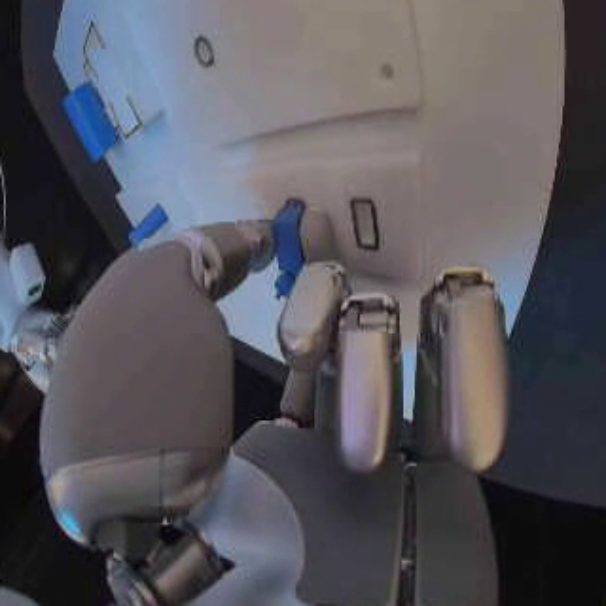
Input: Which is at less depth: the surface at column 379, row 59 or the small blue plastic peg at column 288, row 241?
Output: That would be the surface at column 379, row 59.
Input: Is the surface at column 366, row 65 less than 6.7 in from the camera?
Output: yes
Input: the surface at column 279, row 106 vs the surface at column 279, row 16, which is further away
Output: I'd go with the surface at column 279, row 106.
Input: Depth to the surface at column 201, row 93, please. A rough figure will do.
Output: That's 4 in.
Input: Distance of the surface at column 400, row 165 from the lens? A rough figure will do.
Output: 4 in from the camera.
Input: I'd like the distance from the camera to the surface at column 489, row 249. A rough figure will do.
Output: 4 in from the camera.
Input: Distance from the small blue plastic peg at column 288, row 241 to the surface at column 279, row 16? A rough figure will do.
Output: I'd say 3 in.
